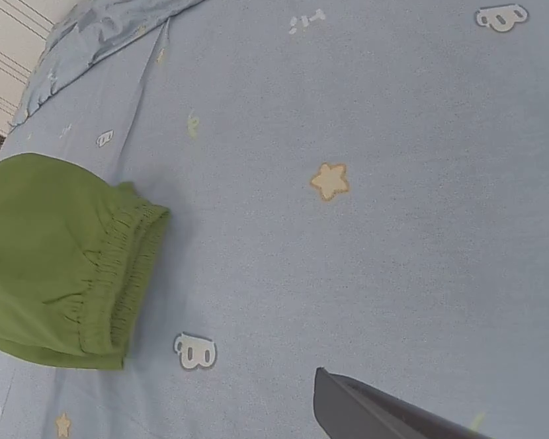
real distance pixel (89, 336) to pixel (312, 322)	20.5cm.
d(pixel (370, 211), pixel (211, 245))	15.9cm.
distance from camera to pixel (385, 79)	33.5cm.
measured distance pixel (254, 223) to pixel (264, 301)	7.7cm.
